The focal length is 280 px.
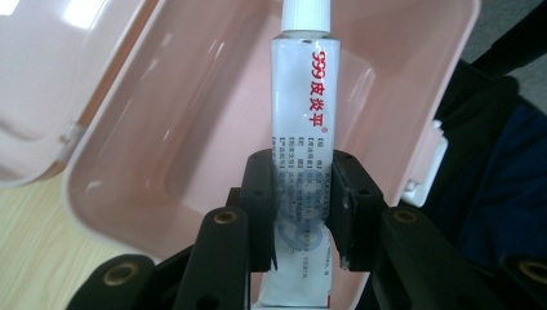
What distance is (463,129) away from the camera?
0.325 m

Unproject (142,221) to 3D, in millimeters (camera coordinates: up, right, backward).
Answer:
(-43, -85, -181)

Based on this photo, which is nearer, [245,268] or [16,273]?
[245,268]

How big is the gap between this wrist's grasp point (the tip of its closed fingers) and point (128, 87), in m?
0.106

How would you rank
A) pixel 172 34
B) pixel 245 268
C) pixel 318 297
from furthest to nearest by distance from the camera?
pixel 172 34, pixel 318 297, pixel 245 268

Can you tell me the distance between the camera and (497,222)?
0.966 feet

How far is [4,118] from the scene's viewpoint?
179 mm

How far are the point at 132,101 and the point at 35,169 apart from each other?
0.062m

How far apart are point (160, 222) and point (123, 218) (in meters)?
0.038

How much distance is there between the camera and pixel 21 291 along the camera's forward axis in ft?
0.801

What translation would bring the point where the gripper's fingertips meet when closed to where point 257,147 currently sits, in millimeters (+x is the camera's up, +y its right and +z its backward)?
(14, -25, -154)

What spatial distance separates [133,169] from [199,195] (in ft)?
0.223

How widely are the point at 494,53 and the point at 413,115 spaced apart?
41.6 cm

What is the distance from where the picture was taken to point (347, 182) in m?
0.083

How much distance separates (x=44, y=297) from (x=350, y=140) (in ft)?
1.024

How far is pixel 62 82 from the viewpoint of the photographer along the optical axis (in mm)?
185

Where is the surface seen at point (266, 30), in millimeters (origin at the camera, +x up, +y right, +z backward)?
(122, -7, -273)

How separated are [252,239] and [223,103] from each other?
0.207m

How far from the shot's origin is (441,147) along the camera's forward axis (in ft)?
0.566

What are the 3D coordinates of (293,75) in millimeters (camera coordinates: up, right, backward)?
(25, 6, -88)

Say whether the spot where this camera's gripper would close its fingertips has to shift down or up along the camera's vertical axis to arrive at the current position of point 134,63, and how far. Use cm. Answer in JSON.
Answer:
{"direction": "up", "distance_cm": 5.5}

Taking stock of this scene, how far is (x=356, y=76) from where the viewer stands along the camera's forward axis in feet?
0.919

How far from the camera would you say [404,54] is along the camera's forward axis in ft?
0.749

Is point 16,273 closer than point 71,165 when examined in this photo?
No

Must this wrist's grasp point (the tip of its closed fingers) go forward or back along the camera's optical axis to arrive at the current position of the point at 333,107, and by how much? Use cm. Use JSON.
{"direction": "back", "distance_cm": 2.3}

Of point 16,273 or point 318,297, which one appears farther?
point 16,273

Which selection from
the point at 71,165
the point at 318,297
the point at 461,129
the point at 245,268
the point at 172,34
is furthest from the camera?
the point at 461,129
